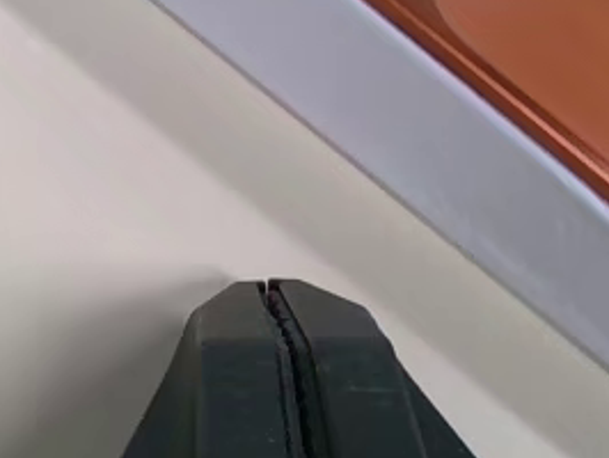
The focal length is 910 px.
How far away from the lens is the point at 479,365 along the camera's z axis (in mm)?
122

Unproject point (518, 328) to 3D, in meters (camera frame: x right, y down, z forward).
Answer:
(0.029, 0.014, 0.130)

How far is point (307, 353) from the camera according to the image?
74 mm

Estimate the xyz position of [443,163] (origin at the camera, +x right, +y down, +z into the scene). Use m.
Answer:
(0.018, -0.009, 0.124)

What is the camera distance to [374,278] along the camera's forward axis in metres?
0.120

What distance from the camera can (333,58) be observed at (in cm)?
12.0

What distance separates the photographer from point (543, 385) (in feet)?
0.416

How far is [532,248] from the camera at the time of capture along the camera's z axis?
0.415ft

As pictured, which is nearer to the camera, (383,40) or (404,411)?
(404,411)

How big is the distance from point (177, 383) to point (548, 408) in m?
0.067

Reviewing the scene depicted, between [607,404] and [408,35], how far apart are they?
0.058 meters

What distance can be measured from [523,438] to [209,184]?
5.1cm

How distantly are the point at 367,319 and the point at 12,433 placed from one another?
0.036m

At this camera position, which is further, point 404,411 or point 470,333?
point 470,333

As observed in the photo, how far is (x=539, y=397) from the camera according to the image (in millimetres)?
125

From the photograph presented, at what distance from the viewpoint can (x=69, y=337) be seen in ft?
0.305

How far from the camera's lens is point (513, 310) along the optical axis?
13.1cm

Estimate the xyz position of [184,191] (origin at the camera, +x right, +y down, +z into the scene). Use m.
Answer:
(-0.015, -0.005, 0.110)

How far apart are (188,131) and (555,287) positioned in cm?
5.5

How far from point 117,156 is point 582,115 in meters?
0.064
